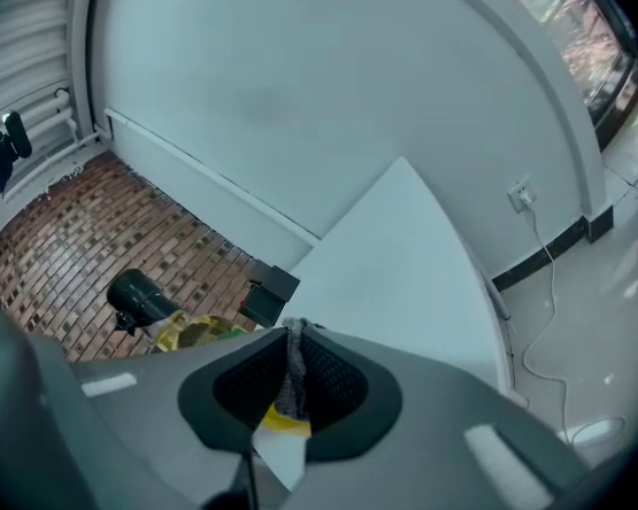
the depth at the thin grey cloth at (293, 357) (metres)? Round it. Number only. 0.10
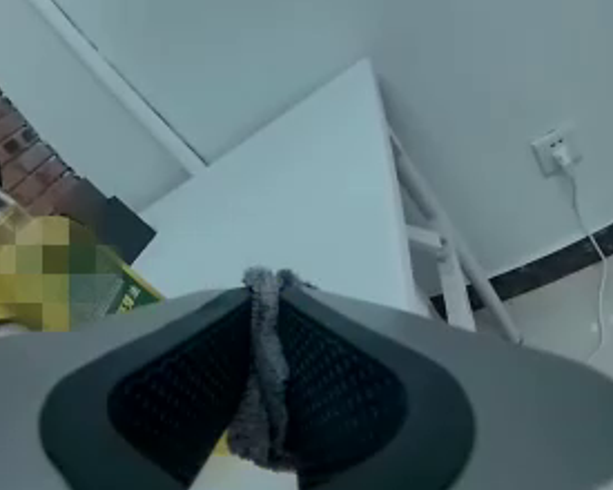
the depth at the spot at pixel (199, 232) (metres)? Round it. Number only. 0.43
